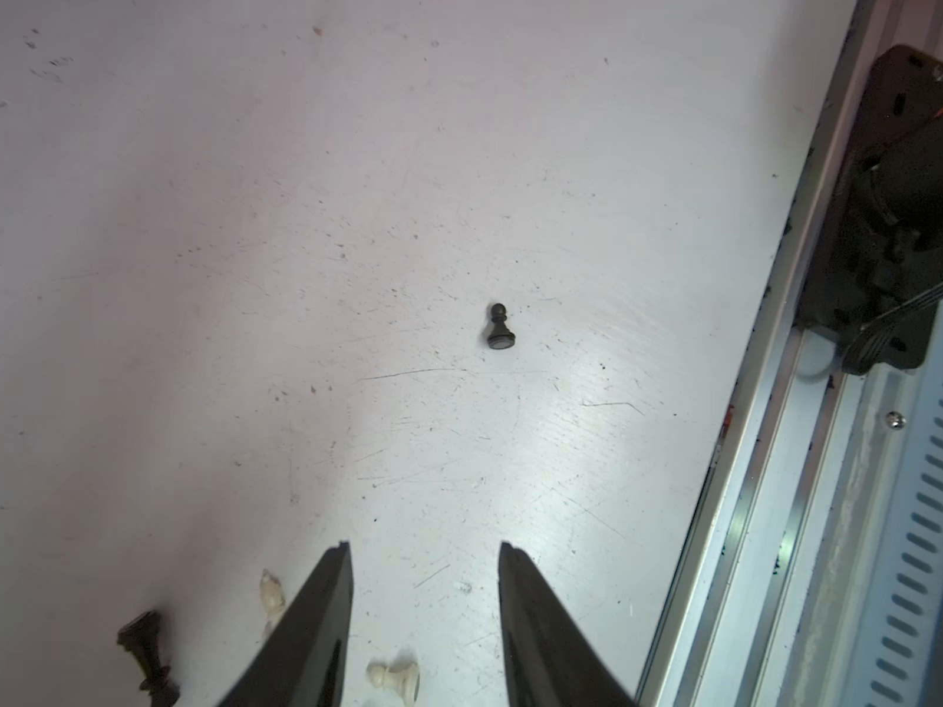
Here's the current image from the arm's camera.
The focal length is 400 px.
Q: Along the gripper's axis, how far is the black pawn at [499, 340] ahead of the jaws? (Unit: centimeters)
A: 13.4 cm.
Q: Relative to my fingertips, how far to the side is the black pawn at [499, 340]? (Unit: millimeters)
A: 43 mm right.
